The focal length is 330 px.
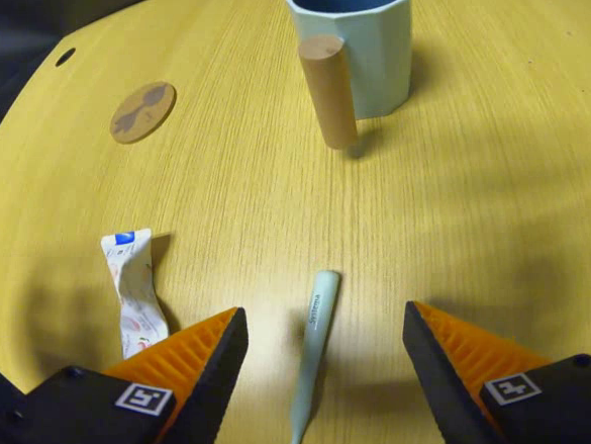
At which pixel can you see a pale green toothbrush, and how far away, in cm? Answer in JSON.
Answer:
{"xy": [308, 370], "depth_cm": 16.0}

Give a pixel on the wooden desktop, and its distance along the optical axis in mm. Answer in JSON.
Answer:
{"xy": [540, 209], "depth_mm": 158}

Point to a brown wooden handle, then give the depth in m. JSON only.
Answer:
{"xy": [327, 90], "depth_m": 0.142}

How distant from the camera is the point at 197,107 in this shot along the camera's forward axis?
26.6cm

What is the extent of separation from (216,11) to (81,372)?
455 millimetres

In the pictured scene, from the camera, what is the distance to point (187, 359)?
0.107 m

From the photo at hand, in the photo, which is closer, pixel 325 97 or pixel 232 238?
pixel 325 97

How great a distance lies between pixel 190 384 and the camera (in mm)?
91

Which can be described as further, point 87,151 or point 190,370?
point 87,151

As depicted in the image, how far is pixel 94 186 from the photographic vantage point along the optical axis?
0.268 m

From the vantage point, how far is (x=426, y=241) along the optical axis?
0.175 meters

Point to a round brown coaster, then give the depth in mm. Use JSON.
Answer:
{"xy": [142, 112], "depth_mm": 281}

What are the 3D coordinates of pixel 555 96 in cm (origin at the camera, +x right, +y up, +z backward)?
(20.5, 10.4, -17.6)

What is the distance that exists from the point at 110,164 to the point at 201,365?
0.250 metres

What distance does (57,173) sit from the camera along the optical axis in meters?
0.295

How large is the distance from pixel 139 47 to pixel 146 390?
46.1 cm

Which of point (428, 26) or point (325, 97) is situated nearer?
point (325, 97)

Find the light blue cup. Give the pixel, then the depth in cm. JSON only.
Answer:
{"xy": [359, 43], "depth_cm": 14.5}

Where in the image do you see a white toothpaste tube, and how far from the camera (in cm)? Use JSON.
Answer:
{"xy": [135, 288], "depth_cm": 19.5}

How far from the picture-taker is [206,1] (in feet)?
1.194

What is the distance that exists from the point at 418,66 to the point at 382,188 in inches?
5.05

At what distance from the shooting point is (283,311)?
0.607ft

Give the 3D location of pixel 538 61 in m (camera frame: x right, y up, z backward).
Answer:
(0.213, 0.151, -0.189)
